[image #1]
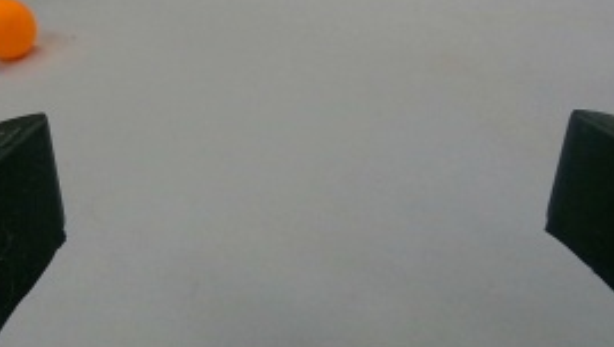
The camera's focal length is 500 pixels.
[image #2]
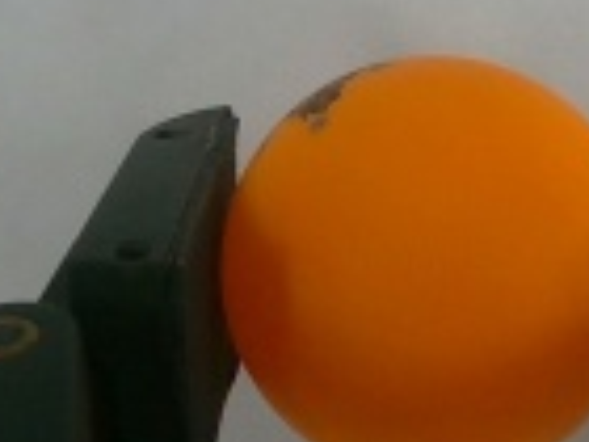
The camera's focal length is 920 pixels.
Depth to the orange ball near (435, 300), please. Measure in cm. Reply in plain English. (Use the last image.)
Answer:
The orange ball near (435, 300) appears at a camera distance of 8.1cm.
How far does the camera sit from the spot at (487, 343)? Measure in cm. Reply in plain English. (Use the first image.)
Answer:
The photo places the spot at (487, 343) at a depth of 14.9cm.
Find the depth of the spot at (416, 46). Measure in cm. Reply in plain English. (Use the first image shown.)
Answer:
The estimated depth of the spot at (416, 46) from the camera is 28.4cm.
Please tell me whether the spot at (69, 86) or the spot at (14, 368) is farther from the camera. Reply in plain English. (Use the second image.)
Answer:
Comparing the spot at (69, 86) with the spot at (14, 368), the object at greater depth is the spot at (69, 86).
